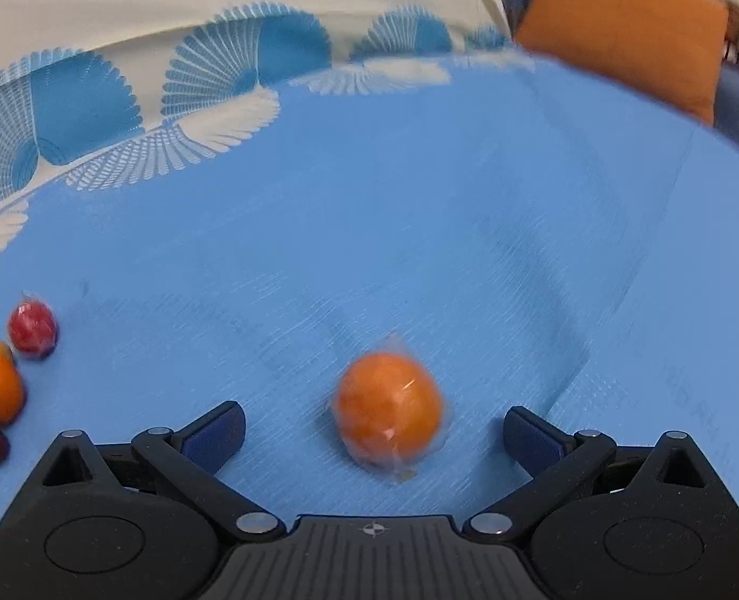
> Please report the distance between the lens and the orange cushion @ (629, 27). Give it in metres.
0.605 m
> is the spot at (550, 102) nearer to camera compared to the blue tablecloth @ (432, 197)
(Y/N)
N
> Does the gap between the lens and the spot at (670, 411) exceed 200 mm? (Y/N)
N
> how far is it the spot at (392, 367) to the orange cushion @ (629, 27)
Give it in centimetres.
100.3 cm
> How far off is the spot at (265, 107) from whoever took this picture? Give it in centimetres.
39.9 cm
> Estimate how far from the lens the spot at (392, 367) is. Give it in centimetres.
12.5 cm
